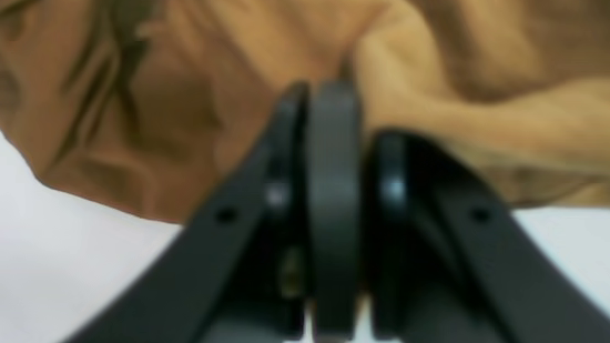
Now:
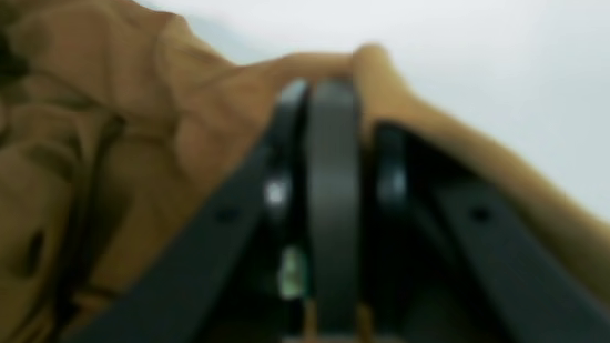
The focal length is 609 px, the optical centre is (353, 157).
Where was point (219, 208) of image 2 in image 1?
on the gripper
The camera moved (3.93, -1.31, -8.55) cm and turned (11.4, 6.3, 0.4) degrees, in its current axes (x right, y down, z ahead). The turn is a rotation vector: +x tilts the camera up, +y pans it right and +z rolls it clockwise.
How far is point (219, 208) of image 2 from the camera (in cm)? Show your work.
In image 1: it moves with the camera, so can't triangulate
Estimated depth ≈ 8.7 cm
